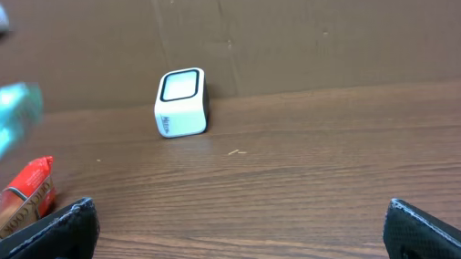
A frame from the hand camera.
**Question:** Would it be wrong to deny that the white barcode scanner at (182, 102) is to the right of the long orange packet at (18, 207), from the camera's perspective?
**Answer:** yes

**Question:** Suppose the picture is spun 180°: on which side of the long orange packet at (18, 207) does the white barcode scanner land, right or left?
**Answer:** left

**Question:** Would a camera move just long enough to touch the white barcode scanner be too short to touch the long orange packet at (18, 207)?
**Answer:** no

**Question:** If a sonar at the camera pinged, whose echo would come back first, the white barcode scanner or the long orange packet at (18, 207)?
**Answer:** the long orange packet

